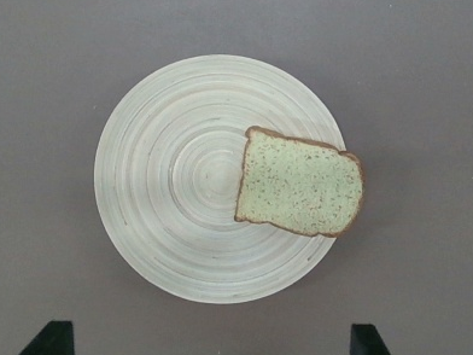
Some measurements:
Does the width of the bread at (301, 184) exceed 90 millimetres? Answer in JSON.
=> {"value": true}
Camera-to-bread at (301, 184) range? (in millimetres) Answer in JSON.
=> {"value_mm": 534}
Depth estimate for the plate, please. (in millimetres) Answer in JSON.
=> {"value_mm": 566}
